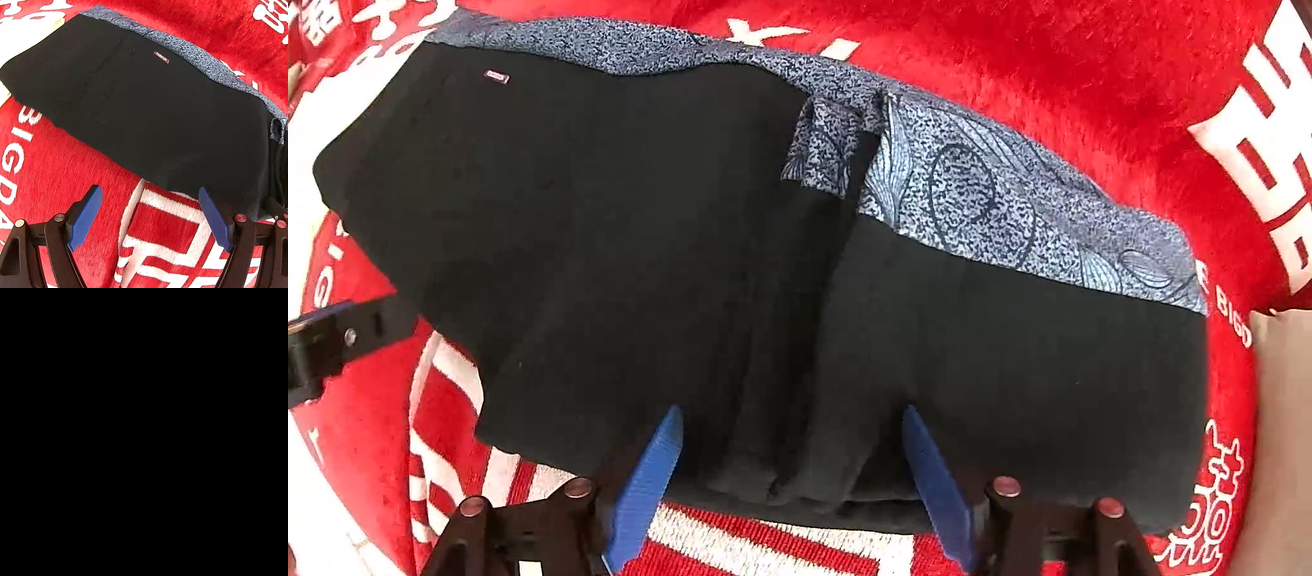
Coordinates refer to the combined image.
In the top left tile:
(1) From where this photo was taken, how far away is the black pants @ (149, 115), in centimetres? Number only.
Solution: 15
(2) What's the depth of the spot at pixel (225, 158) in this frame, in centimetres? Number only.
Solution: 16
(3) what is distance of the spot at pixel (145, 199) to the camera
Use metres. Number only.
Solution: 0.15
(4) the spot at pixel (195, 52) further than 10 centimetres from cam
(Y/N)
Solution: Y
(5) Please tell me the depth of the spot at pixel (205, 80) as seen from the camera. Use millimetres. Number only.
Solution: 181
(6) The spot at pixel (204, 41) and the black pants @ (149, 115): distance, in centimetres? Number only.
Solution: 22
